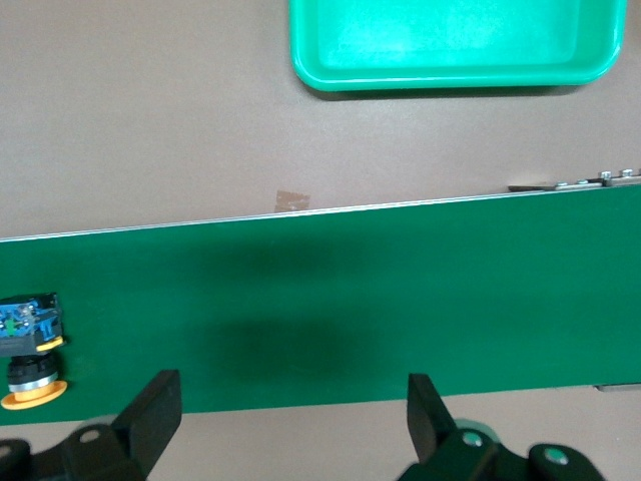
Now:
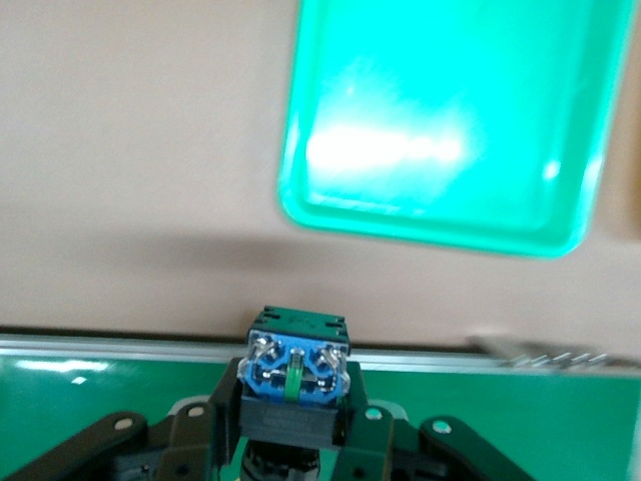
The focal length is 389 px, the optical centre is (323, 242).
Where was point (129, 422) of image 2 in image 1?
on the gripper
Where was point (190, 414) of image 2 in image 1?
on the gripper
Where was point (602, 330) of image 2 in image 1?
out of view
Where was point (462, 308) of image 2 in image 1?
[494, 157]
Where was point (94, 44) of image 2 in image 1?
out of view
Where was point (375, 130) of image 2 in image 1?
out of view
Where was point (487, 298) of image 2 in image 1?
[519, 143]
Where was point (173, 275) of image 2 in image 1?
[207, 161]
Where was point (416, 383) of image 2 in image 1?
[451, 213]
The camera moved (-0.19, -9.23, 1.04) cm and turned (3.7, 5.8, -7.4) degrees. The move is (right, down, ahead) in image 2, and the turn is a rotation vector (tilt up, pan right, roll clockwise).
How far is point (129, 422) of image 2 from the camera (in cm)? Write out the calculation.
In image 1: it moves with the camera, so can't triangulate
Depth by eye ≈ 10.9 cm
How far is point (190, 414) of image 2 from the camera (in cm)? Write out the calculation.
In image 1: it moves with the camera, so can't triangulate
Depth by eye ≈ 11.5 cm
